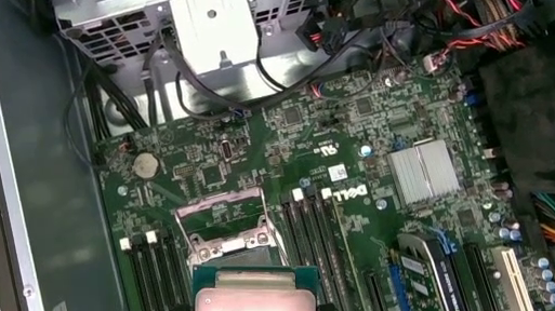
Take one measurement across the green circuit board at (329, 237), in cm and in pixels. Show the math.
Real span ≈ 30.1 cm
Edges: (118, 254), (501, 224)
Span in pixels = √((501 - 118)² + (254 - 224)²) = 384 px
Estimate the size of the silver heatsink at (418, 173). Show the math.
Real span ≈ 4.6 cm
Edges: (396, 181), (451, 163)
Span in pixels = √((451 - 396)² + (181 - 163)²) = 58 px
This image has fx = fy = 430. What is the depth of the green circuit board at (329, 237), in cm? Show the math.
Depth = focal length · real span / span in pixels = 430 · 30.1 / 384 = 33.7 cm
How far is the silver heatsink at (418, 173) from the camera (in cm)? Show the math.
Depth = focal length · real span / span in pixels = 430 · 4.6 / 58 = 34.1 cm
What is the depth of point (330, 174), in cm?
33.9
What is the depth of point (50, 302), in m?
0.21
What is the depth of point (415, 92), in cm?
34.5
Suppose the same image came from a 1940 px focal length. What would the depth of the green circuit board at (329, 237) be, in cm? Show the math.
Depth = focal length · real span / span in pixels = 1940 · 30.1 / 384 = 152.1 cm
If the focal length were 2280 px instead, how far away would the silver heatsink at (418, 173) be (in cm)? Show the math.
Depth = focal length · real span / span in pixels = 2280 · 4.6 / 58 = 180.8 cm
